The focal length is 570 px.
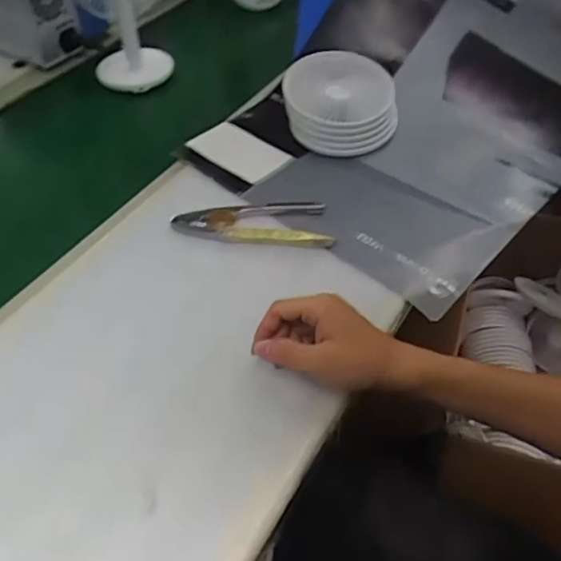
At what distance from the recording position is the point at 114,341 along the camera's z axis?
54.2cm

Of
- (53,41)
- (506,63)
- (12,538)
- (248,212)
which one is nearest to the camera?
(12,538)

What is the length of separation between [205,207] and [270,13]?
600 millimetres

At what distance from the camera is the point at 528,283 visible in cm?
117.6

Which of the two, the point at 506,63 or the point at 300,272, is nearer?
the point at 300,272

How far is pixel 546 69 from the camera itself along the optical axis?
0.712 m

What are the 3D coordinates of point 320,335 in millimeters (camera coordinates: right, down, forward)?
(32, 44, 456)

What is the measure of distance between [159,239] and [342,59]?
0.335 metres

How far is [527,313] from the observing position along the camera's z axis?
46.04 inches

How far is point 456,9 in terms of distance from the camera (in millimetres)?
724

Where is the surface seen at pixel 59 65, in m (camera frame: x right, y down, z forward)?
(-0.344, -0.335, 0.889)

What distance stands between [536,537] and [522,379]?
27.2 centimetres

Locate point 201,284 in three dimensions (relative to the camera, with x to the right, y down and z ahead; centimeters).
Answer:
(-7.9, 0.4, 57.4)

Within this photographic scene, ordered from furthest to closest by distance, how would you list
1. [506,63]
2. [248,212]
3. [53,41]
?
[53,41] > [506,63] > [248,212]

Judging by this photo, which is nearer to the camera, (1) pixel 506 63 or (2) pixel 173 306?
(2) pixel 173 306

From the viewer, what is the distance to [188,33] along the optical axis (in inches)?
42.51

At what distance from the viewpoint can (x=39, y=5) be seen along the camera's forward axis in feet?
2.886

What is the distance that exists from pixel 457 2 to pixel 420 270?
1.250 ft

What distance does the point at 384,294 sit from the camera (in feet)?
1.835

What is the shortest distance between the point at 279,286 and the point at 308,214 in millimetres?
96

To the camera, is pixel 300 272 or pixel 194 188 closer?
pixel 300 272

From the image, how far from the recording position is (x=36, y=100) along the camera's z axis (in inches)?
33.17

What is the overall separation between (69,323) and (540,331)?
952mm
